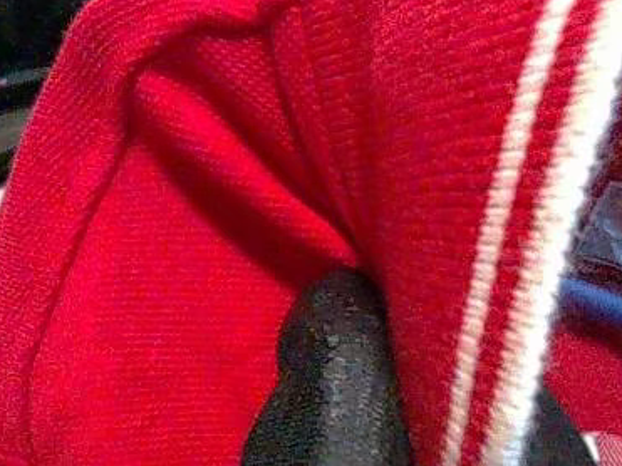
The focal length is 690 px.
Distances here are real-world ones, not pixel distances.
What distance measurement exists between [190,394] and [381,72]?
2.23 inches

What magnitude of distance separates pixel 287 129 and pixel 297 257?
1.9 centimetres

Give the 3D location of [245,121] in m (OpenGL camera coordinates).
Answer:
(-0.009, 0.016, -0.097)

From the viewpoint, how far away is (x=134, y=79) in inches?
3.64

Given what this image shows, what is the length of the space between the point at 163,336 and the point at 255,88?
3.9 centimetres

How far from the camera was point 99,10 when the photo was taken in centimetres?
9.8

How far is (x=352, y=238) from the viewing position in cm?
9.4

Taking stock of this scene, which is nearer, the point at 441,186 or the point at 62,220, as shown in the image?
the point at 441,186

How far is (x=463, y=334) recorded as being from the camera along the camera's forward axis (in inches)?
2.28

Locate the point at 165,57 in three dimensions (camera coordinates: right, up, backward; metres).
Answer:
(-0.019, 0.023, -0.093)

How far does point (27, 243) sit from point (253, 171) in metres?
0.036

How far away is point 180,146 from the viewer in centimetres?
10.0

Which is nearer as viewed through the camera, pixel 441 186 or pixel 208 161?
pixel 441 186

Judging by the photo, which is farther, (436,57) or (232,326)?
(232,326)

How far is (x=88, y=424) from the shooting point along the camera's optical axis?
10.2cm

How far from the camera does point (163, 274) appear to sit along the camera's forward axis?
104 millimetres

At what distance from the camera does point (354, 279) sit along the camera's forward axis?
8.9cm

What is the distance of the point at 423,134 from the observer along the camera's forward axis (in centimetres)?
6.4

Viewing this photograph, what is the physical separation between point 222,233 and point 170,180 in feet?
0.037

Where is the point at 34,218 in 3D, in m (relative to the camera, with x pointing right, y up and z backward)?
(-0.041, 0.002, -0.102)
